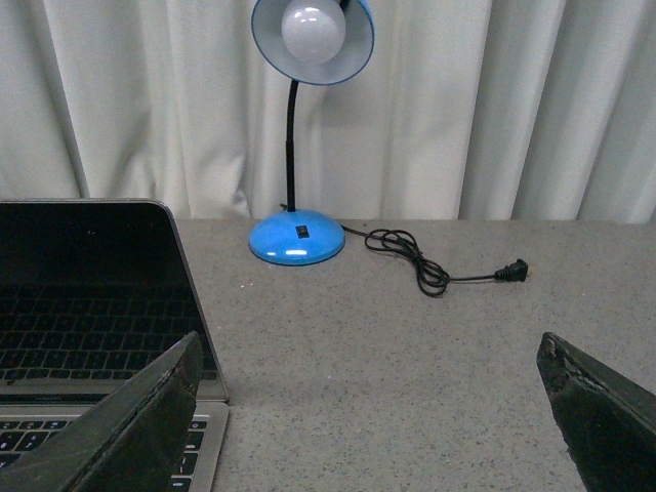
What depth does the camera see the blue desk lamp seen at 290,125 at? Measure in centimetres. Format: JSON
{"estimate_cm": 54.8}
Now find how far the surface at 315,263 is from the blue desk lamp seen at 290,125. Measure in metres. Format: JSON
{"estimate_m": 0.189}
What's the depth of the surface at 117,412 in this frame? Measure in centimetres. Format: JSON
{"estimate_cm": 7.1}
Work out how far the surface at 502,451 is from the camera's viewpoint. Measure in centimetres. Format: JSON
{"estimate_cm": 31.6}
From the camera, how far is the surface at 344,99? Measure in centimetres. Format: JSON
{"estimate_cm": 56.5}
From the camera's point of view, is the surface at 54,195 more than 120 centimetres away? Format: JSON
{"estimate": false}
